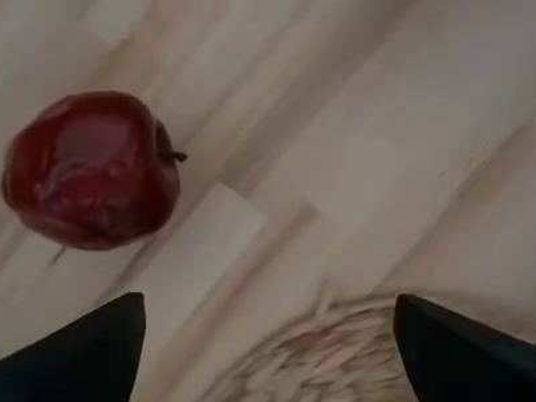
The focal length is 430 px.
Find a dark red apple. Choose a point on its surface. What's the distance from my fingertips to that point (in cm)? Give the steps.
Where the fingertips would meet: pixel (278, 317), depth ≈ 11.0 cm
Dark red apple: pixel (89, 169), depth ≈ 19.3 cm
Ahead = object depth - fingertip depth = 19.3 - 11.0 = 8.3 cm
Right of the fingertips ≈ -7.8 cm
Down from the fingertips ≈ -5.2 cm
Distance = √(ahead² + right² + down²) = √(8.3² + (-7.8)² + (-5.2)²) = 12.5 cm
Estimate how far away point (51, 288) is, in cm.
27.9
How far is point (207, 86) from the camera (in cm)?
26.1
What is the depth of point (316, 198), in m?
0.286
